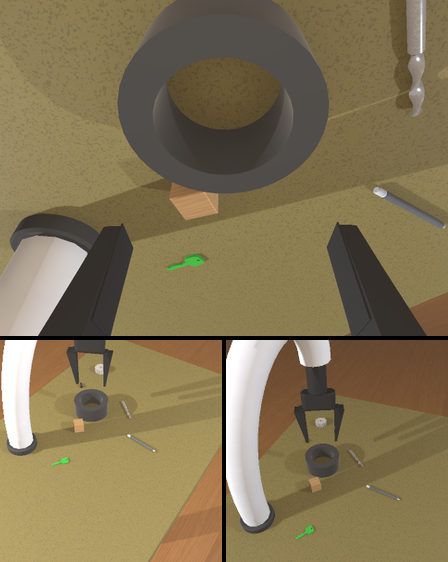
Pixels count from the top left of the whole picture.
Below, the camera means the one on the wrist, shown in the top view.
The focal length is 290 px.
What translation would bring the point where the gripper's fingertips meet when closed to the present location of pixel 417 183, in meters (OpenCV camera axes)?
(0.170, -0.013, 0.145)

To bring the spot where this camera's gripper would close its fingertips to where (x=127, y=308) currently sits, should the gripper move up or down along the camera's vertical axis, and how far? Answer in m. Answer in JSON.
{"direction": "down", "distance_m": 0.200}

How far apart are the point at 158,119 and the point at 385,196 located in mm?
210

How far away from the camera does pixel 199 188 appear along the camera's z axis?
19.5 centimetres

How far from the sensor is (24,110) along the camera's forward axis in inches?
8.29

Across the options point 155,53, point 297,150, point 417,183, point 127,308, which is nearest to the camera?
point 155,53

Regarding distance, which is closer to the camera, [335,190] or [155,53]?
[155,53]

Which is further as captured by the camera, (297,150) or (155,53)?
(297,150)

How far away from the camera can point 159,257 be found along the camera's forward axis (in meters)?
0.35

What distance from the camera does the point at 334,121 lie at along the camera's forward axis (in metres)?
0.21

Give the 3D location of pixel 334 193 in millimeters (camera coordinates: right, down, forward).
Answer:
(102, 24, 270)

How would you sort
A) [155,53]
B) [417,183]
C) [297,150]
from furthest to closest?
[417,183]
[297,150]
[155,53]

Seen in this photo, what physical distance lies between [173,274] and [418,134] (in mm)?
315

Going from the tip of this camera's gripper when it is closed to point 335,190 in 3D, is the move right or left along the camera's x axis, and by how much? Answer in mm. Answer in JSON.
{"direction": "right", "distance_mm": 100}

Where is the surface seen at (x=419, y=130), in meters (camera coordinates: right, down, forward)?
(0.147, -0.028, 0.219)

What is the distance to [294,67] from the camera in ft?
0.45

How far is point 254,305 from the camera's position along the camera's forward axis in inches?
17.89

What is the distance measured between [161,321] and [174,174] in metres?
0.42

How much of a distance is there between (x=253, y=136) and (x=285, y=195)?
0.09 meters

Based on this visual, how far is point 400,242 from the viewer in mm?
326

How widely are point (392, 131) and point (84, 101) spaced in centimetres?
22.6

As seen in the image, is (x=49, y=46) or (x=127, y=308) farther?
(x=127, y=308)

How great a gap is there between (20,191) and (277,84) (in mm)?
251

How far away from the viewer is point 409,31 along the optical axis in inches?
6.48

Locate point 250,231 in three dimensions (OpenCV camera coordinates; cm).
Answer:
(2.8, 6.8, 31.3)

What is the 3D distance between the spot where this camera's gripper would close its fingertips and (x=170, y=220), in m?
0.20

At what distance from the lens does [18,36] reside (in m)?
0.17
